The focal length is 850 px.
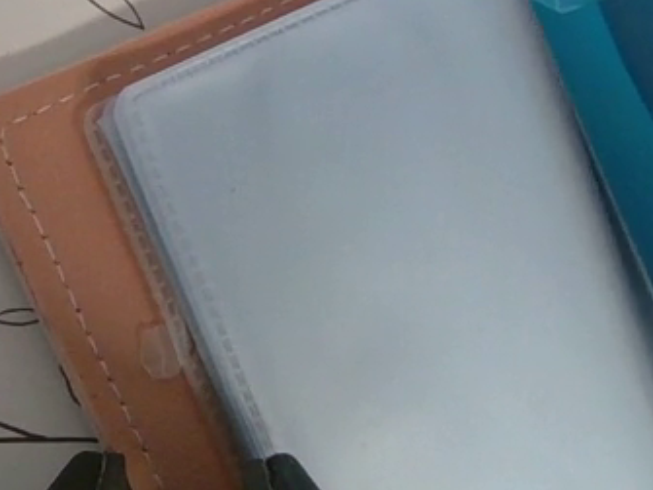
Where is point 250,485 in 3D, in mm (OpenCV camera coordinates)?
(-8, 25, 89)

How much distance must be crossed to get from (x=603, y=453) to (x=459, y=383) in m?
0.028

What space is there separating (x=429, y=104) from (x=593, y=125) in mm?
26

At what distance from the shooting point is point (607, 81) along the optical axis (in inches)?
4.67

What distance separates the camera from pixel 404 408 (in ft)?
0.353

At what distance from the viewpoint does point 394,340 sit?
0.106 metres

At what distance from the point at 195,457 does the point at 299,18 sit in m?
0.052

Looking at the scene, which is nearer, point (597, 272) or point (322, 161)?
point (322, 161)

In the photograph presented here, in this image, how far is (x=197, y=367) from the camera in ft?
0.318

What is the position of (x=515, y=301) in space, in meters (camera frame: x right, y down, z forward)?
(0.024, 0.007, 0.116)

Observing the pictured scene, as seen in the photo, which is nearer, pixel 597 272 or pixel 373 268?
pixel 373 268

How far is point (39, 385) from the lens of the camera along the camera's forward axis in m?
0.093

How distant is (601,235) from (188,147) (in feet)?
0.206

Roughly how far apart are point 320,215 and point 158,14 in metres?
0.031

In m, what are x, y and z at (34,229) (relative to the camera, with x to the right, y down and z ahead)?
(-0.032, -0.002, 0.089)

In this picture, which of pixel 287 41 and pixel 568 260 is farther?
pixel 568 260

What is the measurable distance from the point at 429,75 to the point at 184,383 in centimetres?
4.8

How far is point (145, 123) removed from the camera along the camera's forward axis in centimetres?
9.0

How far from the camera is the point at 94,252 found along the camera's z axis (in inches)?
3.57

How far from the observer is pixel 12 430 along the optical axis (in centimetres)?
9.1

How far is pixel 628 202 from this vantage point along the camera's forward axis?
123 millimetres
